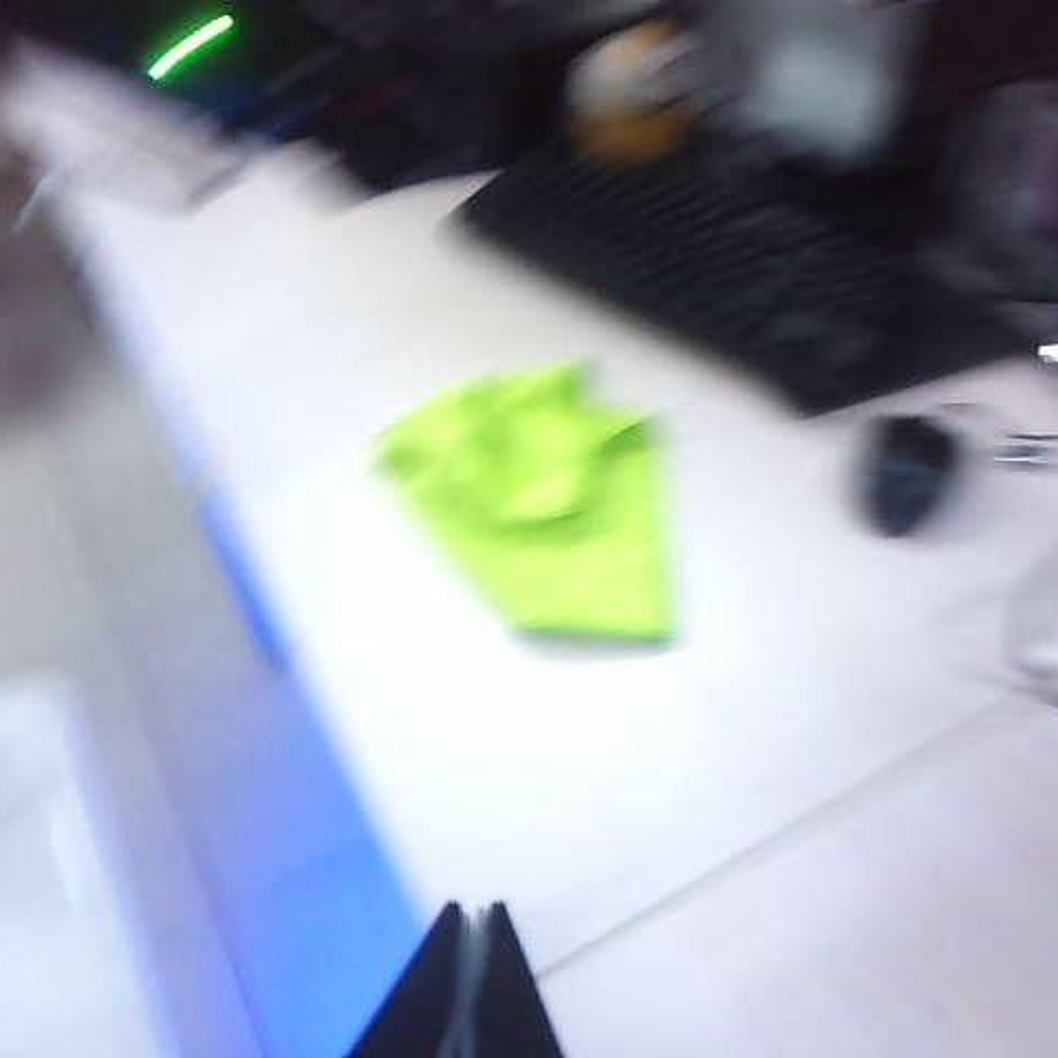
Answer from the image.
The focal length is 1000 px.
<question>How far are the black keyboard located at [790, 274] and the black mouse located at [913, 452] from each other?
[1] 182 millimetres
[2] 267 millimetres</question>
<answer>[1] 182 millimetres</answer>
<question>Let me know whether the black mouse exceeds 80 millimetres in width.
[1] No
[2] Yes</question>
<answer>[1] No</answer>
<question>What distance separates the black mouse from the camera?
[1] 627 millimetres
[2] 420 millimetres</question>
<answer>[1] 627 millimetres</answer>
